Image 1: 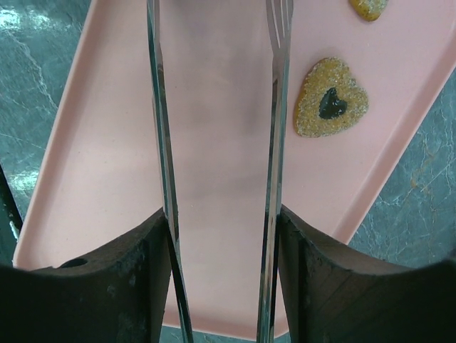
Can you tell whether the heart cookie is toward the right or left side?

right

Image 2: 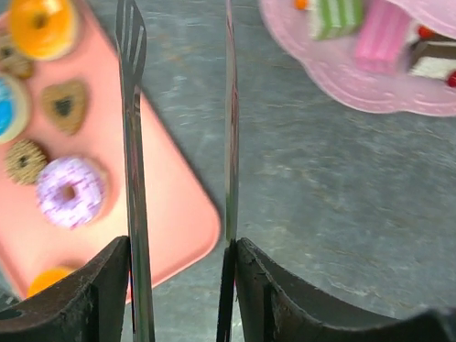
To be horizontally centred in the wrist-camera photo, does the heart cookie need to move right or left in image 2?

right

